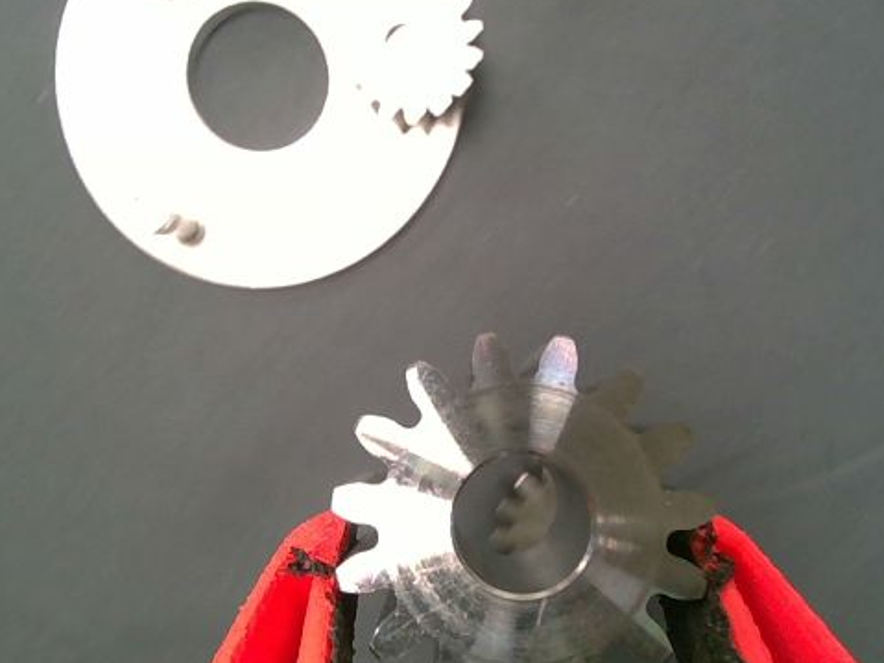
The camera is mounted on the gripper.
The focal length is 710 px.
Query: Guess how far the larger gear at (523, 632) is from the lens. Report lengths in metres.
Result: 0.075
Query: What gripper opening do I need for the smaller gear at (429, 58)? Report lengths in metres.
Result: 0.038
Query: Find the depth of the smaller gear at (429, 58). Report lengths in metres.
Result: 0.211
